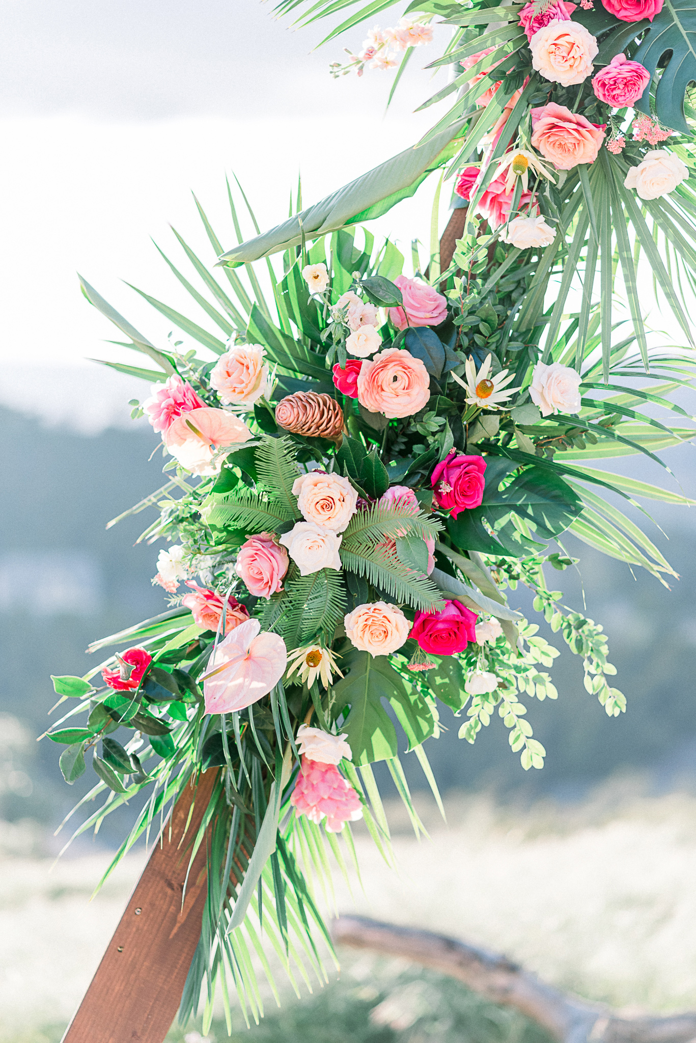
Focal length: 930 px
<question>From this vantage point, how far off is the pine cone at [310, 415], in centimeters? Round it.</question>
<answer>About 87 centimeters from the camera.</answer>
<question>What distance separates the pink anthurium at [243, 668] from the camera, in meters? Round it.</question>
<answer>It's roughly 0.82 meters from the lens.</answer>
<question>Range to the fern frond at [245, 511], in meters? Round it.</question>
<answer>The fern frond at [245, 511] sits about 0.86 meters away.</answer>
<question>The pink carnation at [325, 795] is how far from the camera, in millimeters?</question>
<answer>About 905 millimeters from the camera.</answer>
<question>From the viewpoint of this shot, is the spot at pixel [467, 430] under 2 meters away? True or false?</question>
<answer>True</answer>
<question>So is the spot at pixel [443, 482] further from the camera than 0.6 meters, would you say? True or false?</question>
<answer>True</answer>
